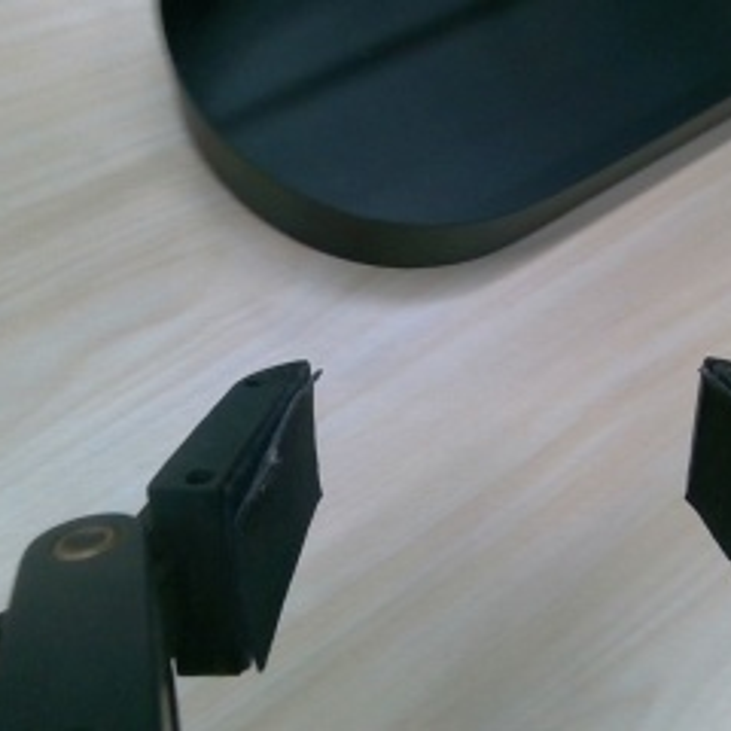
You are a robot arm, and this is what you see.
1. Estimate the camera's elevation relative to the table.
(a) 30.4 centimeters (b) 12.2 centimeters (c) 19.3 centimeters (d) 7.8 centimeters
(c)
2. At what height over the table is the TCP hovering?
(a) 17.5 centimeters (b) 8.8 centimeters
(b)
